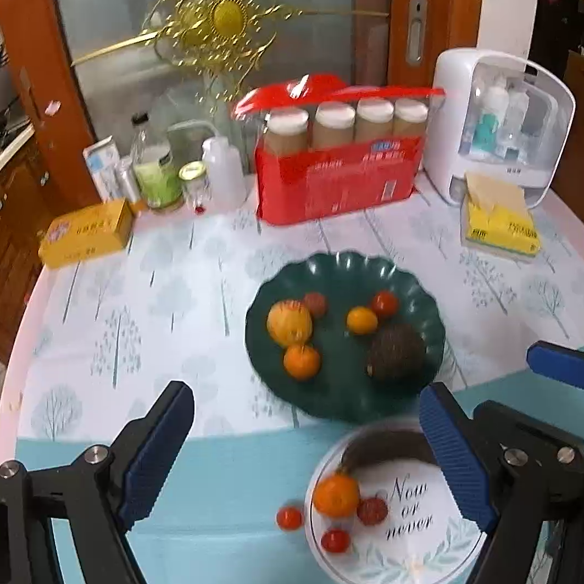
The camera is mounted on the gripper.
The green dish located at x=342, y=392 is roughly twenty-four centimetres across.
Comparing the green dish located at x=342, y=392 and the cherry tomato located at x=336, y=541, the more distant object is the green dish.
